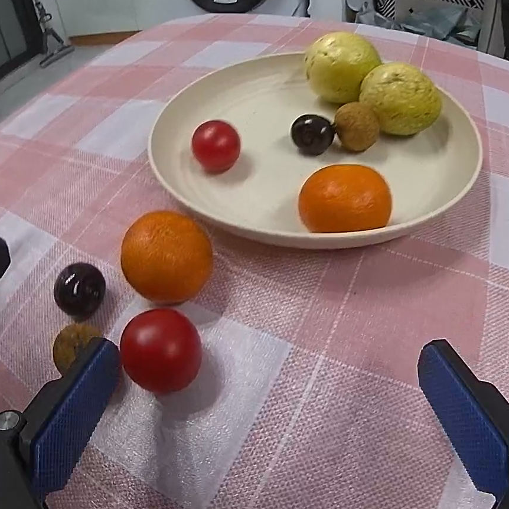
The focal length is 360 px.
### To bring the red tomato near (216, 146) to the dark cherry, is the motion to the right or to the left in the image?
Right

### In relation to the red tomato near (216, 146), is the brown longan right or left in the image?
Right

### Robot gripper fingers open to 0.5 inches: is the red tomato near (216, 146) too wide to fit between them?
Yes

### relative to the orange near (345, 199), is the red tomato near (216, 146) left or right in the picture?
Left

